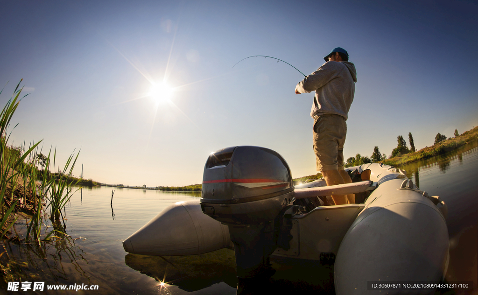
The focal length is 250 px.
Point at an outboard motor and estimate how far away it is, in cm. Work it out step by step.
Location: (250, 203)
Edges: (237, 146), (265, 272)
Apparent size = sqrt((265 - 237)^2 + (272 - 146)^2) = 129 px
True size ≈ 77.7 cm
Depth = focal length * true size / apparent size = 250 * 77.7 / 129 = 150.6 cm
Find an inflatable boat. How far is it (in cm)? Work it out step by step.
Location: (306, 222)
Edges: (125, 239), (448, 237)
Apparent size = sqrt((448 - 125)^2 + (239 - 237)^2) = 323 px
True size ≈ 193.2 cm
Depth = focal length * true size / apparent size = 250 * 193.2 / 323 = 149.5 cm
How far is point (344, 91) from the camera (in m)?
2.225
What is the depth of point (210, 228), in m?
2.072
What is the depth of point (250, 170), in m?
1.501
